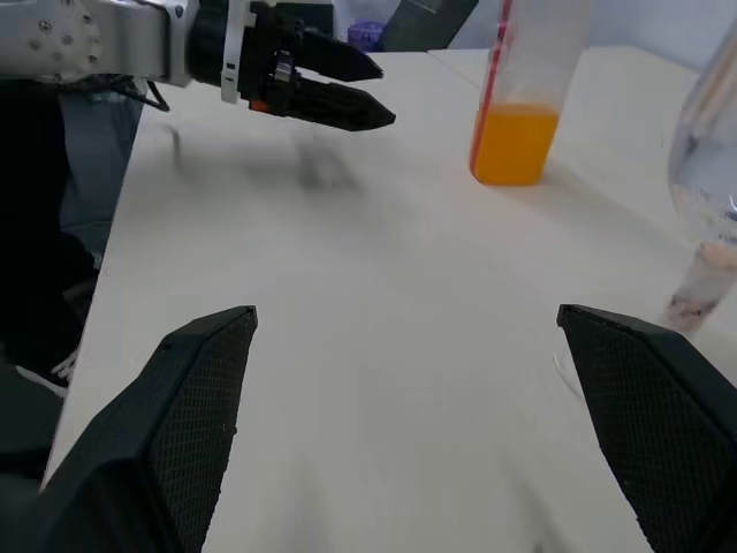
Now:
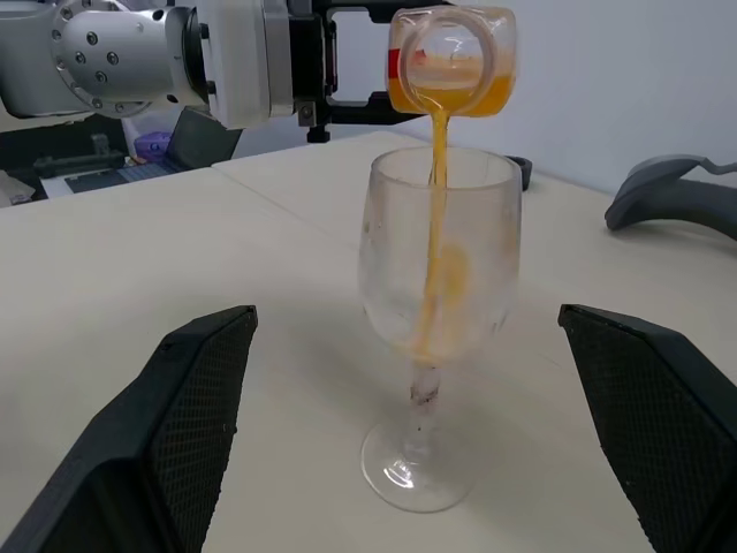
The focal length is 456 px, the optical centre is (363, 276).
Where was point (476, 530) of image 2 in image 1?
hidden
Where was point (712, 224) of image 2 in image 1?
out of view
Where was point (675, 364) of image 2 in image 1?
on the gripper
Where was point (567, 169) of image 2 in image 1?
out of view
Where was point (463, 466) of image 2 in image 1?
hidden
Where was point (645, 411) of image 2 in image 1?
on the gripper
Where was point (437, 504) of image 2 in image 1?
hidden
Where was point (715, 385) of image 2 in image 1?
on the gripper
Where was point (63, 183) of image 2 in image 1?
hidden
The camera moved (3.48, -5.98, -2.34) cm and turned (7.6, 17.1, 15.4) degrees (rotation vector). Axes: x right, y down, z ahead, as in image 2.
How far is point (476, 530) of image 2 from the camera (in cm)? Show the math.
Same point in image 1: hidden, so can't triangulate
Depth by eye: about 23.8 cm
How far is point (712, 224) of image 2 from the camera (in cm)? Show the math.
Same point in image 1: out of view, so can't triangulate
Depth by eye: about 47.3 cm
